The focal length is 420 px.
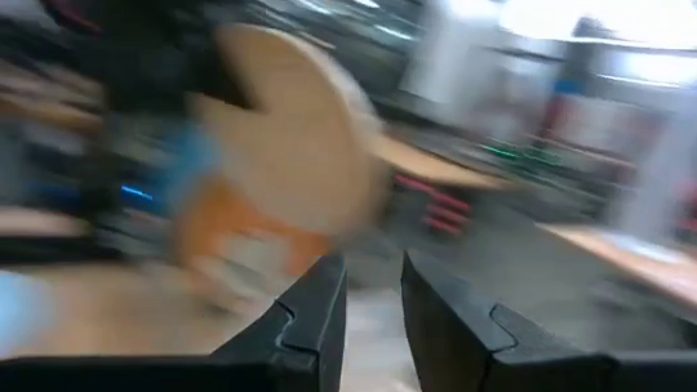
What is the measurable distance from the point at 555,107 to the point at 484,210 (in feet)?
4.598

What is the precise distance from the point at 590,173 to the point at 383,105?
2.119m

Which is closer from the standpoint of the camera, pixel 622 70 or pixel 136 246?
pixel 136 246

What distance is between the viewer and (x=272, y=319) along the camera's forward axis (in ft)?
0.223

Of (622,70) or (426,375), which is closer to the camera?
(426,375)

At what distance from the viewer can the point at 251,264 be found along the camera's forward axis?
0.586 meters

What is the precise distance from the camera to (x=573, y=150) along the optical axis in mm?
3986

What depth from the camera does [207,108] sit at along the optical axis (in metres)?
0.390

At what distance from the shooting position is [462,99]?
170.55 inches

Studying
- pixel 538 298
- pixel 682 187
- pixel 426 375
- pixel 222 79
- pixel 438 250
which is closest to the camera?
pixel 426 375

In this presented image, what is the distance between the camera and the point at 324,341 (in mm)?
65

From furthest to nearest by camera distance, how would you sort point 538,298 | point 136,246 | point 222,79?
point 538,298, point 136,246, point 222,79

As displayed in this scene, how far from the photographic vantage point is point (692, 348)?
1.746 m

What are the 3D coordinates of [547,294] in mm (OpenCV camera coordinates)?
(1504, 745, 3132)

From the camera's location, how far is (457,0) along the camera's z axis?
427.7cm

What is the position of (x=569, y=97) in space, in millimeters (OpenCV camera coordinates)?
(2110, -941, 3957)

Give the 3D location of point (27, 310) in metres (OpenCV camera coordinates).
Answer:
(-0.377, 0.134, 0.484)

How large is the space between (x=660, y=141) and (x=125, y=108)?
2.074m

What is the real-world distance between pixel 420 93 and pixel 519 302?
8.084 ft

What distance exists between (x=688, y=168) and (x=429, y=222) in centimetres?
199.2

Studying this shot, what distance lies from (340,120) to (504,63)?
432.2 cm

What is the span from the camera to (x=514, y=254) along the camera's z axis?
3802 mm

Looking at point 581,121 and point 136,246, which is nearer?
point 136,246
